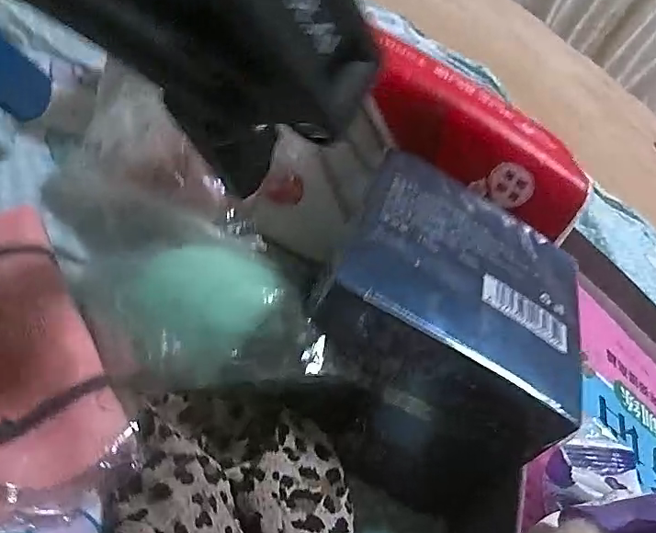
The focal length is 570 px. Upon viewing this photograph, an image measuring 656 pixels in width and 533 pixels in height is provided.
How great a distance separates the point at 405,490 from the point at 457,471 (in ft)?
0.066

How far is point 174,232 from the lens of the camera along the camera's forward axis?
0.167 metres

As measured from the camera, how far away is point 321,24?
8.0 centimetres

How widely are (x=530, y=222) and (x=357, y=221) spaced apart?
0.263 feet

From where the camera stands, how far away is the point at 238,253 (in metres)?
0.157

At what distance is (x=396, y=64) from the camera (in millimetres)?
184

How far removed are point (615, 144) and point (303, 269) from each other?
72.6 cm

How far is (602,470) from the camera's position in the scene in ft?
0.601

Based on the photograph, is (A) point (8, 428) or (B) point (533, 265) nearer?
(A) point (8, 428)

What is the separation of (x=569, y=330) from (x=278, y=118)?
0.350 feet

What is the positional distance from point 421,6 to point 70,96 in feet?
1.891

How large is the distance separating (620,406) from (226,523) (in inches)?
9.00

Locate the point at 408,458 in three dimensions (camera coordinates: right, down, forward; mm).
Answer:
(24, 53, 155)

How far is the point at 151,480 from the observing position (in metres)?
0.118

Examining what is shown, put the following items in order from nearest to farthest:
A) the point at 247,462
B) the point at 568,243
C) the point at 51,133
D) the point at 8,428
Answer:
the point at 8,428 < the point at 247,462 < the point at 51,133 < the point at 568,243

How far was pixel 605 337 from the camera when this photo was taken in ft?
0.972

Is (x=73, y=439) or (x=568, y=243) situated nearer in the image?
(x=73, y=439)

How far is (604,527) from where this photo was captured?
0.376 ft

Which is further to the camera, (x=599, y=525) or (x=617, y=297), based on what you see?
(x=617, y=297)

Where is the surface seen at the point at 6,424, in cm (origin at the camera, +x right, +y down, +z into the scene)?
(-6.7, 3.0, 10.2)

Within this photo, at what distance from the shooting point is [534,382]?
0.429 ft

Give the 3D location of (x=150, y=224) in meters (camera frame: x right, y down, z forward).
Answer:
(-0.054, -0.014, 0.170)

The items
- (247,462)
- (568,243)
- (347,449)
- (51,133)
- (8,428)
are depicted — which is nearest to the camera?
(8,428)
